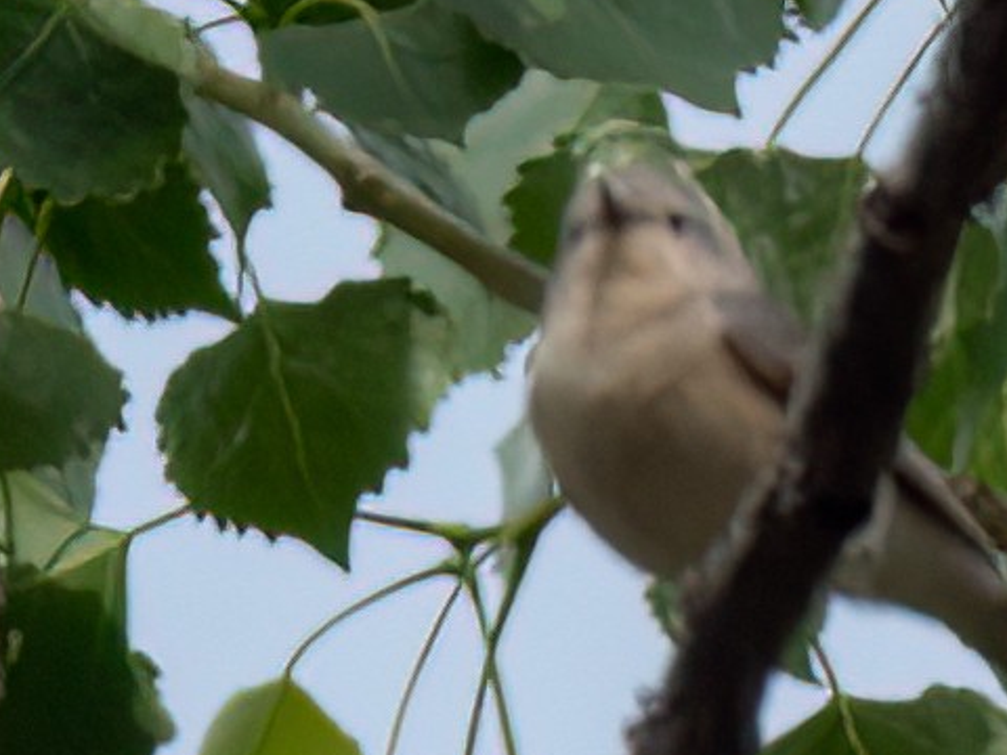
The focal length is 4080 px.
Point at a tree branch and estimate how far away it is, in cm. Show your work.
Location: (374, 183)
Endpoints: (198, 66), (542, 300)
Apparent size = √((542 − 198)² + (300 − 66)²) = 416 px
Actual size ≈ 6.4 cm
Depth = focal length × actual size / apparent size = 4080 × 6.4 / 416 = 62.8 cm
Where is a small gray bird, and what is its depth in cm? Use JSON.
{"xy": [716, 424], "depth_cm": 66.8}
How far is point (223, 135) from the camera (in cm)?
65.0
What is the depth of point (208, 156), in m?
0.642
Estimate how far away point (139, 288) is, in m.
0.655
